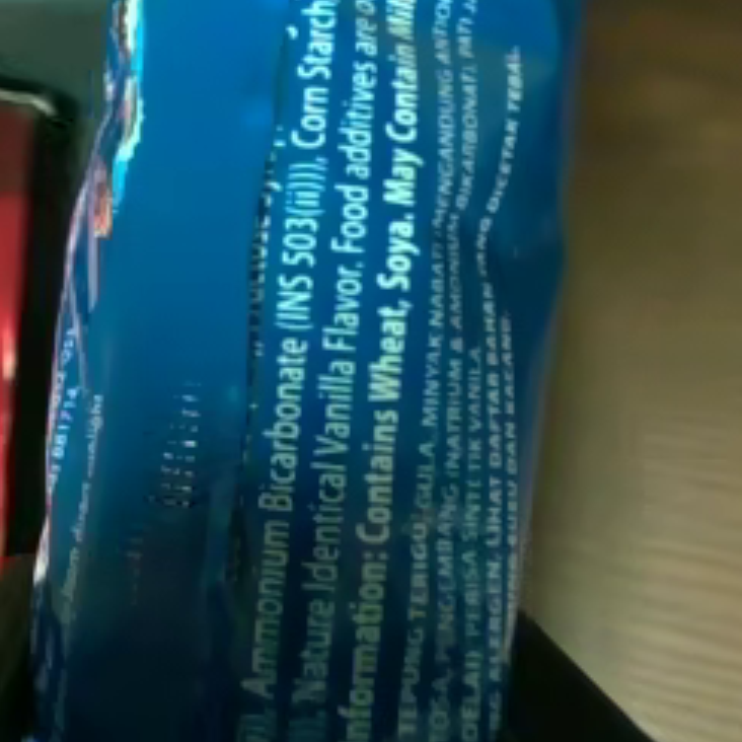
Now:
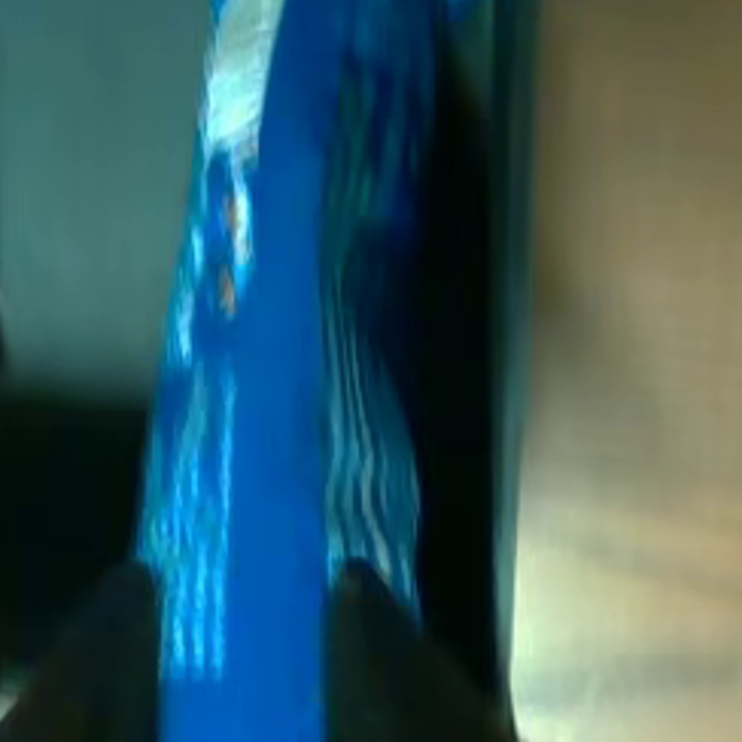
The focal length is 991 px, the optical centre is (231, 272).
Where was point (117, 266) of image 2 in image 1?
hidden
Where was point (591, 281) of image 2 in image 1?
[600, 630]
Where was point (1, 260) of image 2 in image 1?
hidden
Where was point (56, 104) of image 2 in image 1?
hidden
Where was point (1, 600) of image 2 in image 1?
out of view
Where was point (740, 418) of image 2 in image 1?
out of view
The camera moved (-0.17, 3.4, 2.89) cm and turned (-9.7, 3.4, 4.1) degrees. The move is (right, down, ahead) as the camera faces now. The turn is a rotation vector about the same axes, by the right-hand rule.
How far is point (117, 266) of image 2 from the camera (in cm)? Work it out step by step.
Match in image 1: hidden, so can't triangulate
Estimated depth ≈ 22.2 cm
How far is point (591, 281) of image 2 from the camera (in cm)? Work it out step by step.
Match in image 1: (600, 630)
Lens distortion: small
Corrected for the turn = (600, 630) rotated by (9.7, -3.4, -4.1) degrees = (538, 421)
Parallax in y = 421 - 281 = 140 px
Pixels from centre = 421 - 272 = 149 px
Depth = (focal length × move down - pixels from centre × move ahead) / parallax = (991 × 3.4 - 149 × 2.89) / 140 = (3369.4 - 430.61) / 140 = 2938.79 / 140 = 21.0 cm
